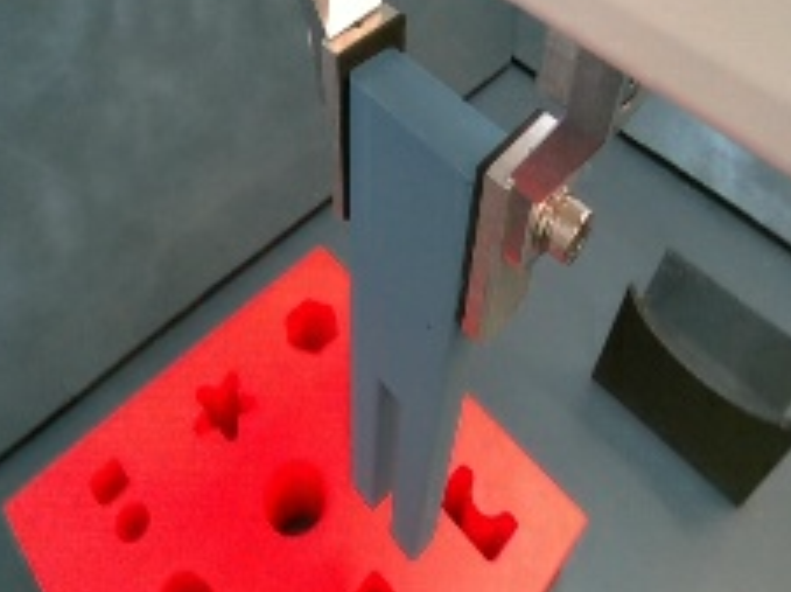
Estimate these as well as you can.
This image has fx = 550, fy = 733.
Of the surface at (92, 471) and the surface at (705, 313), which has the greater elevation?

The surface at (92, 471).

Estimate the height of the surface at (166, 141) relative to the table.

2.9 in.

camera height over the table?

12.8 in.

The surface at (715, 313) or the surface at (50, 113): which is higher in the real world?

The surface at (50, 113).

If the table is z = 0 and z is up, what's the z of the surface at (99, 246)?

2.0 in.

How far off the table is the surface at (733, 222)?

0.0 in.

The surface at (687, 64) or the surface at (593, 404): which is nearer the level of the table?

The surface at (593, 404).

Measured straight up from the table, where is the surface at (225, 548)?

2.0 in.

